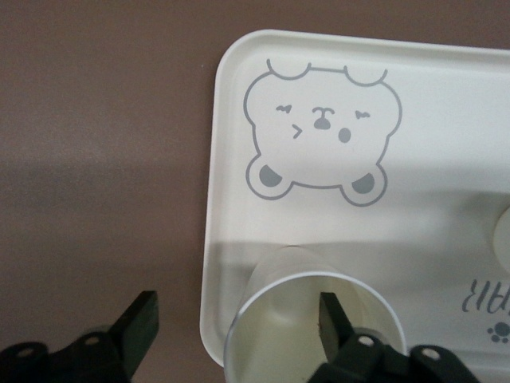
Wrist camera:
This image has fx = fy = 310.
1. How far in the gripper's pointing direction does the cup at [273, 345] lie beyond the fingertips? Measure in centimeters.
1.9 cm
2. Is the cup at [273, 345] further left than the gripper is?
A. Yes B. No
B. No
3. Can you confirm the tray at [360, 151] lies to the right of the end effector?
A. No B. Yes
B. Yes
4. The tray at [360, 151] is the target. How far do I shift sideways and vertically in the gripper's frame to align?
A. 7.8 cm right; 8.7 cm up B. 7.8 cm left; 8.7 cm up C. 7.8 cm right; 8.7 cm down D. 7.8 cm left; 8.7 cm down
A. 7.8 cm right; 8.7 cm up
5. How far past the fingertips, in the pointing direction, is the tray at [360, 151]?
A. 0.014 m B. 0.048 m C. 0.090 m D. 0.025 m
B. 0.048 m
